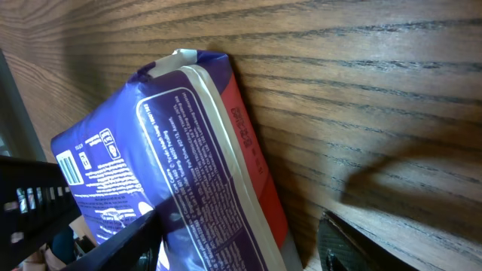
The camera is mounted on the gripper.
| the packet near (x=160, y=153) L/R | left |
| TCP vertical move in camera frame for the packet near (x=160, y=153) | up |
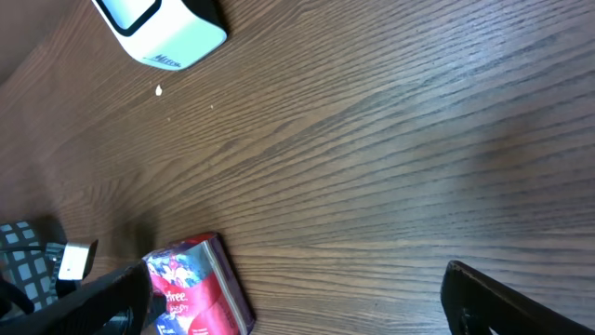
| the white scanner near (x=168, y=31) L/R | left |
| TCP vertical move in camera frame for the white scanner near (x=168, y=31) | up |
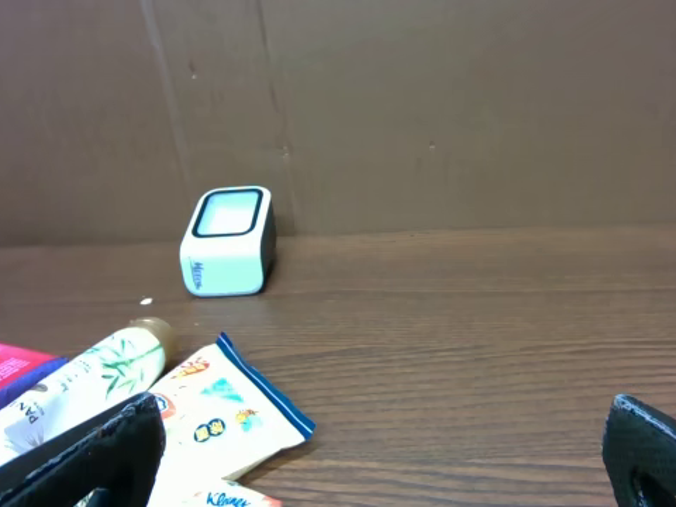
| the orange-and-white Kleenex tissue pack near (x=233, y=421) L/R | left |
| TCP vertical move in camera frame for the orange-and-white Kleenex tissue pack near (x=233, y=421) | down |
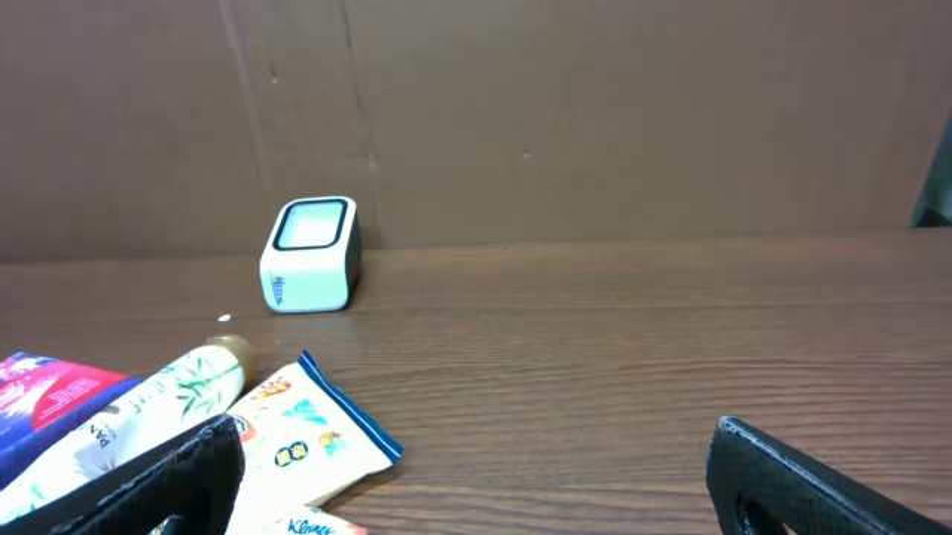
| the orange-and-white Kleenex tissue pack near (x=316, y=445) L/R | left |
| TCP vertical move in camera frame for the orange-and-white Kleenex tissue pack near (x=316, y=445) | down |
